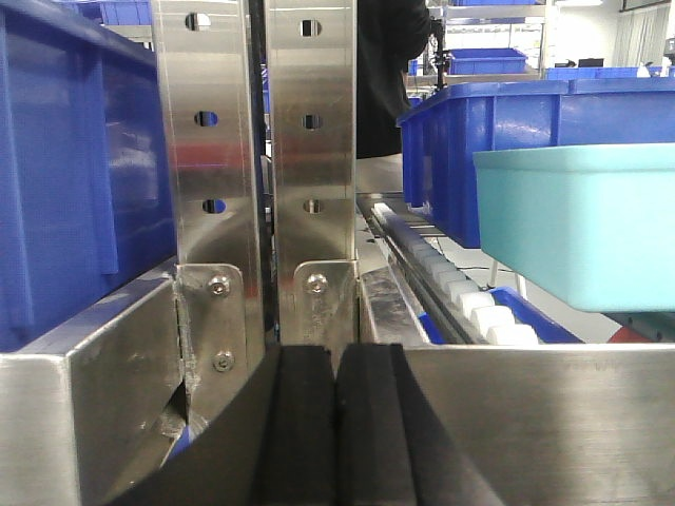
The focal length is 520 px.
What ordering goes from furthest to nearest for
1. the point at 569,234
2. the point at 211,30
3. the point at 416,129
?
the point at 416,129 → the point at 569,234 → the point at 211,30

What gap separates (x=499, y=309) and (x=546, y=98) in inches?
10.66

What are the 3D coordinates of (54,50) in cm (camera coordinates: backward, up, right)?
(-26.9, 9.2, -13.8)

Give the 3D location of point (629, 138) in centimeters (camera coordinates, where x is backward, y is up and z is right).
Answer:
(-52.4, 9.1, 30.3)

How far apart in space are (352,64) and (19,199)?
0.178m

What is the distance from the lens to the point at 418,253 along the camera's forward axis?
56.1 centimetres

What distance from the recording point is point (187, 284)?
0.307m

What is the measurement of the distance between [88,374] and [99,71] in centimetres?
17.8

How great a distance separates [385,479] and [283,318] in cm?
25.5

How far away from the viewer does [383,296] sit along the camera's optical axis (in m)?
0.265

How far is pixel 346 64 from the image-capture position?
10.99 inches

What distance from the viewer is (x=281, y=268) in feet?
1.028

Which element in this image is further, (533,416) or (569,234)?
(569,234)

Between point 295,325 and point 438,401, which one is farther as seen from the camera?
point 295,325

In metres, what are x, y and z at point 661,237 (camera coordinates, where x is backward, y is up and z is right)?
(-0.300, -0.004, 0.192)

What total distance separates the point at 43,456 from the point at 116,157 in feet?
0.654

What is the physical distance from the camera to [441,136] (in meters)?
0.614

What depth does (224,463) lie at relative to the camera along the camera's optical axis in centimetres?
7.2

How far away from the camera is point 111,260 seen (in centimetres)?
33.7

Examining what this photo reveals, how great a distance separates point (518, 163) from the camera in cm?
38.7

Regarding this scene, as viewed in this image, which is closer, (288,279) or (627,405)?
(627,405)

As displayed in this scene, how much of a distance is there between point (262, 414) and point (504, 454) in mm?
155

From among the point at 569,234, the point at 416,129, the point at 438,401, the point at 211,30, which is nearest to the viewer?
the point at 438,401
